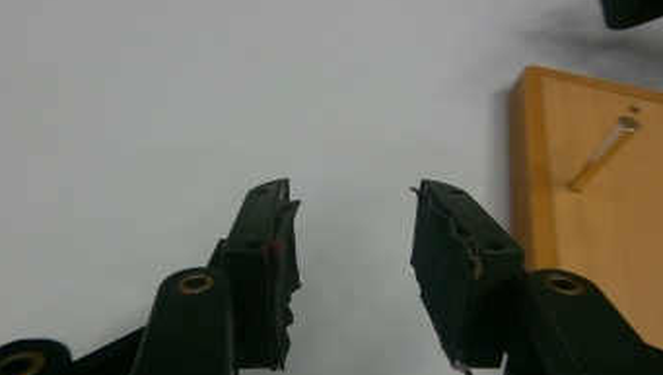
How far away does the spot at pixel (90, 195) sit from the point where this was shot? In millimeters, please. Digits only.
185
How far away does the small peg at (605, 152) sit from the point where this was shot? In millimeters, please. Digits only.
170
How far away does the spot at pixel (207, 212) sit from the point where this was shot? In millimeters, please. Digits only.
187
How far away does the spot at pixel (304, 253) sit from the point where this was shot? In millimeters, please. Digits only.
180
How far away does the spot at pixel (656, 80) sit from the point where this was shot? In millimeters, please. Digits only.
283
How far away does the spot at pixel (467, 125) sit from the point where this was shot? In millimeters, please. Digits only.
239
